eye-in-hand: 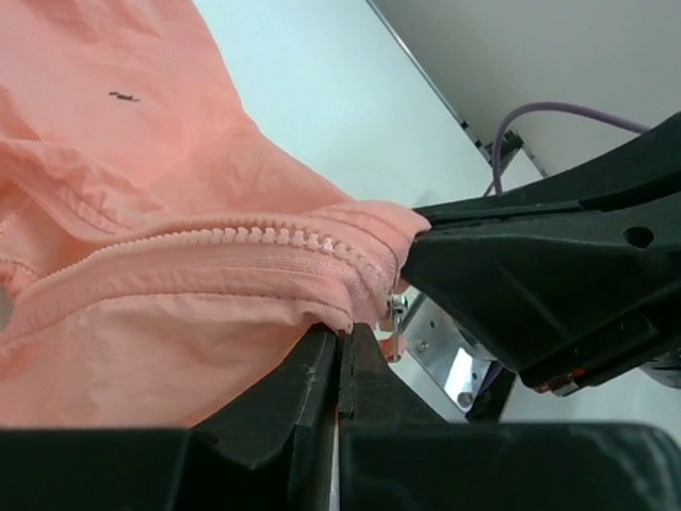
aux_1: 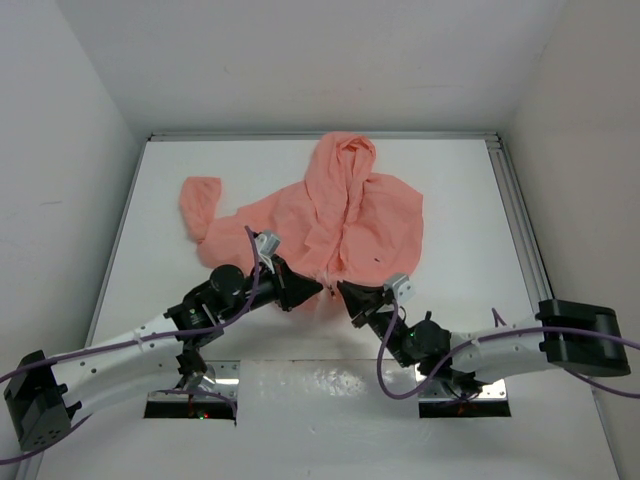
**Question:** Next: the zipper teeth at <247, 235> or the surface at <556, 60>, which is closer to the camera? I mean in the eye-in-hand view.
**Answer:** the zipper teeth at <247, 235>

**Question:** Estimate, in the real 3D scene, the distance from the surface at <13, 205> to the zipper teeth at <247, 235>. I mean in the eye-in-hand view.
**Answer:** 21.7cm

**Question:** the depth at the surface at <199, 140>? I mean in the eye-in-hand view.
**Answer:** 39.8cm

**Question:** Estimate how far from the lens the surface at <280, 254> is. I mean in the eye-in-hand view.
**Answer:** 14.1cm

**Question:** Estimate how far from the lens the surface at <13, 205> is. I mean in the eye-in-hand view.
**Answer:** 30.1cm

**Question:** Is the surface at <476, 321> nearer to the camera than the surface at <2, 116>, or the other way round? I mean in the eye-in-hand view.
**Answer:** the surface at <476, 321>

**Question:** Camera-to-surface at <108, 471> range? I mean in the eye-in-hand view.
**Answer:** 3.3cm

